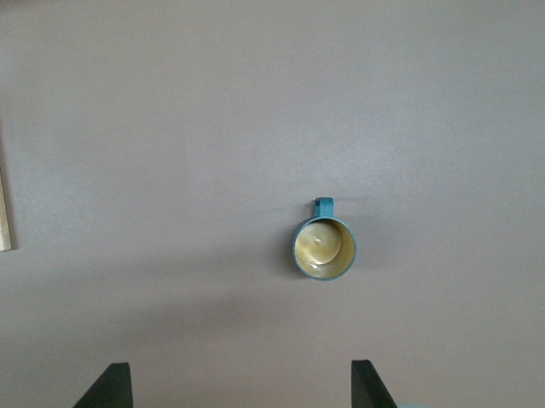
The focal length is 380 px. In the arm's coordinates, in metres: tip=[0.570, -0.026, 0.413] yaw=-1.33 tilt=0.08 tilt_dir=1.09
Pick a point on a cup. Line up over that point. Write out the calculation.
Cup: at (324, 241)
Where the gripper would land: (274, 252)
Offset right in the picture: about 0.075 m
Offset up in the picture: about 0.018 m
Picture right, in the arm's axes = (cos(yaw), sin(yaw)) = (cos(-1.33), sin(-1.33)) = (0.238, -0.971)
Picture up, in the arm's axes = (-sin(yaw), cos(yaw)) = (0.971, 0.238)
Move = offset right * picture right + offset up * picture up = 0.075 * (0.238, -0.971) + 0.018 * (0.971, 0.238) = (0.035, -0.069) m
New position = tip + move = (0.570, -0.026) + (0.035, -0.069) = (0.605, -0.095) m
Length of the move = sqrt(0.035^2 + (-0.069)^2) = 0.077 m
Lined up already (within 0.02 m)? 0.077 >= 0.02, so no
